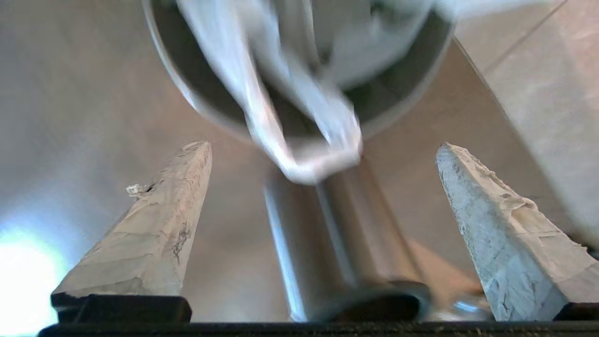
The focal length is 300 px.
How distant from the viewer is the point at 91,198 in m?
0.591

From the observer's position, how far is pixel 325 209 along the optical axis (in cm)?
52.3

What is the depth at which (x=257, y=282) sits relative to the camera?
0.862 m

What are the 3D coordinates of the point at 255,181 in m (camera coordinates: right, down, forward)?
(-0.099, 0.025, 0.653)

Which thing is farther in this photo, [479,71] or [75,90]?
[479,71]

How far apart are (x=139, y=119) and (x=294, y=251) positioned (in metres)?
0.351

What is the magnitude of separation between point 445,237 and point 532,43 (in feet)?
1.850

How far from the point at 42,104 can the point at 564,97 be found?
1088 millimetres

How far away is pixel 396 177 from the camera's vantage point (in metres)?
0.759

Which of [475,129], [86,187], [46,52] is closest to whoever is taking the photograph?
[46,52]

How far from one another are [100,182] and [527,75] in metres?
0.921

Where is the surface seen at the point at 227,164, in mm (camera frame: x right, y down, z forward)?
(-150, -12, 612)

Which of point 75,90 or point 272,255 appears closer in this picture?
point 75,90

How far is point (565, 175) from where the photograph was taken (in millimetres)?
861

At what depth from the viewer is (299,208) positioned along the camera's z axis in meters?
0.546

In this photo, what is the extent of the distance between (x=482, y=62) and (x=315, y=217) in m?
0.473

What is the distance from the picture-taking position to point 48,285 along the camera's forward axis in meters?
0.715

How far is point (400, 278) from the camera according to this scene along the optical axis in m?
0.410

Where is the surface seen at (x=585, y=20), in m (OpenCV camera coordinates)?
(0.578, -0.304, 0.607)

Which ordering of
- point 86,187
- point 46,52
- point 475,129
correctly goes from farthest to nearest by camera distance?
point 475,129 → point 86,187 → point 46,52

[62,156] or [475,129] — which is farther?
[475,129]

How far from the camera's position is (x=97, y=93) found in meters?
0.481

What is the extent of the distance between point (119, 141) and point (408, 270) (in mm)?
528
